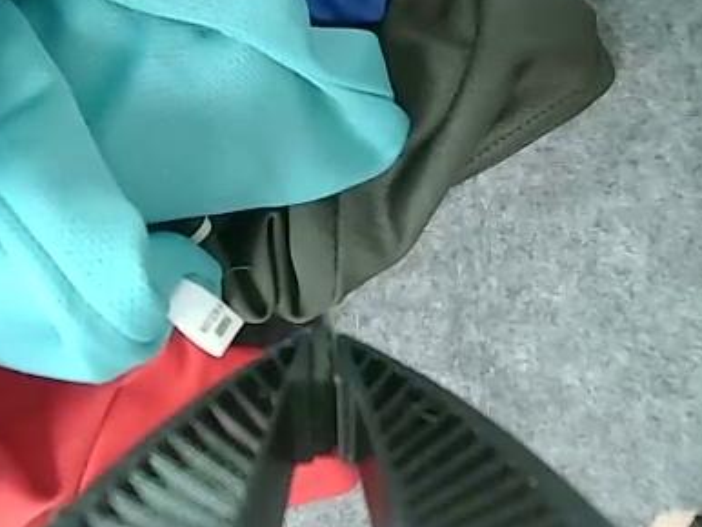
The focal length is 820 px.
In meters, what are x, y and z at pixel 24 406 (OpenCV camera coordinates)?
(-0.068, 0.030, 0.176)

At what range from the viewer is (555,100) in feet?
0.671

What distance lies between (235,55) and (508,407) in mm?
139

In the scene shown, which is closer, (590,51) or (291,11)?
(291,11)

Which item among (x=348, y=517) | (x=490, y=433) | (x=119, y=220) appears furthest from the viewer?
(x=348, y=517)

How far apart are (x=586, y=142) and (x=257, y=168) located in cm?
10.0

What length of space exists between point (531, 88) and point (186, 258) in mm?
93

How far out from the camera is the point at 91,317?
13.3 cm

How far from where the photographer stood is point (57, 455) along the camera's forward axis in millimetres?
180

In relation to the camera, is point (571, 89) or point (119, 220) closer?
point (119, 220)

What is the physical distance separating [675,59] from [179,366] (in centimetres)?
14.9

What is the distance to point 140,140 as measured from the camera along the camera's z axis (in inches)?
6.22

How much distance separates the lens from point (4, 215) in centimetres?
13.4

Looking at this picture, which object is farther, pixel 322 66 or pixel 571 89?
pixel 571 89

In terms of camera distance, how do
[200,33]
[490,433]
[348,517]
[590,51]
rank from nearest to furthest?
[490,433]
[200,33]
[590,51]
[348,517]

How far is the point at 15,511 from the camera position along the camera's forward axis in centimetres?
17.6

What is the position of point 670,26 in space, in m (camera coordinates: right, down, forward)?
(0.084, -0.062, 0.211)

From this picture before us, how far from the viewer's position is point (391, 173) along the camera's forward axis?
213mm

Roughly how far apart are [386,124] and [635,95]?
7.5cm

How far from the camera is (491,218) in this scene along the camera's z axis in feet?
0.768

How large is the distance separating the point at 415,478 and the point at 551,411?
0.505 ft

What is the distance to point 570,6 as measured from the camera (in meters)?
0.187

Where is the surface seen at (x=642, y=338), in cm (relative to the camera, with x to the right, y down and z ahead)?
(8.2, 2.1, 23.0)
